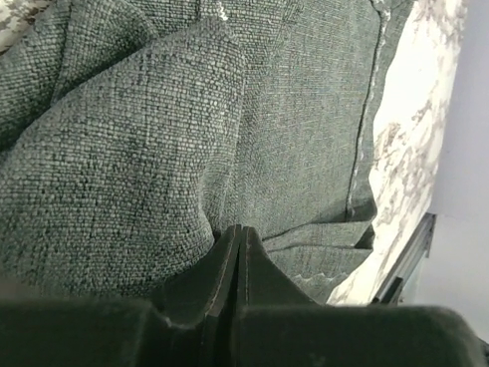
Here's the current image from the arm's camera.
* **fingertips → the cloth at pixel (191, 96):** 66 millimeters
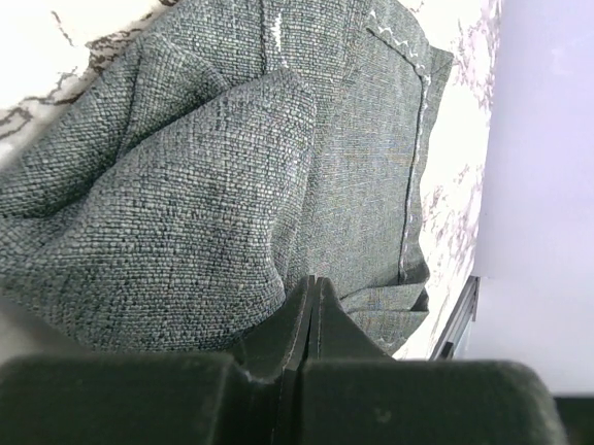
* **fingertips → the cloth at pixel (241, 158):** 66 millimeters
